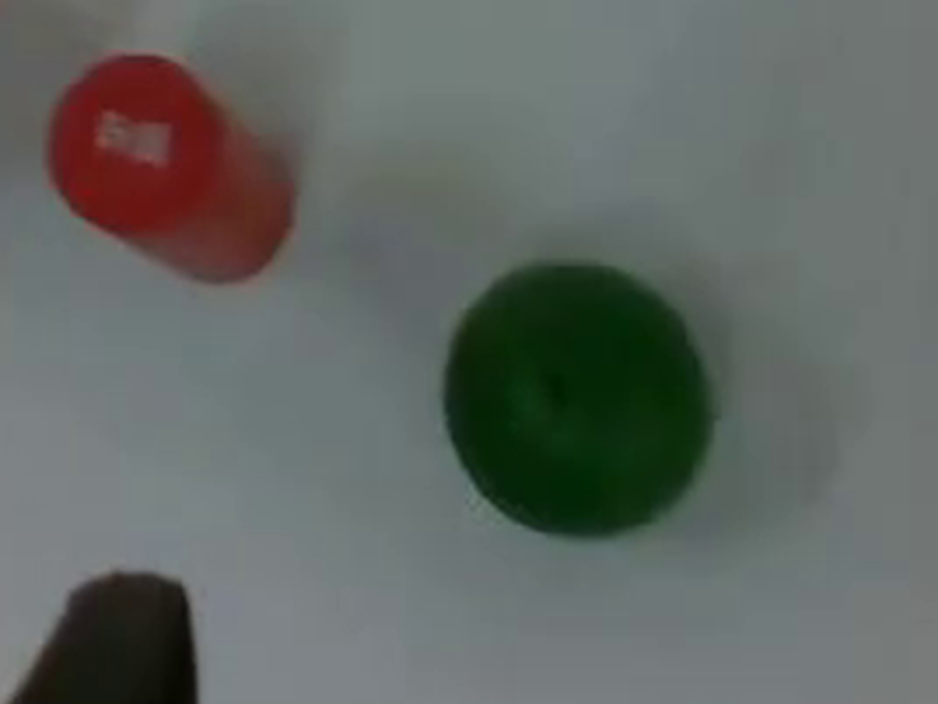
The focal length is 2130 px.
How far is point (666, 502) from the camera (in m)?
0.342
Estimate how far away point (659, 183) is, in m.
0.376
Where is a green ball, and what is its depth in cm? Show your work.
Position in the image: (579, 397)
Opposite edges: (579, 264), (579, 534)
Span in the image = 534 - 264 = 270 px
Real span ~ 4.3 cm
Depth = focal length * real span / span in the image = 2130 * 4.3 / 270 = 33.9 cm
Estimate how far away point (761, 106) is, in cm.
37.5
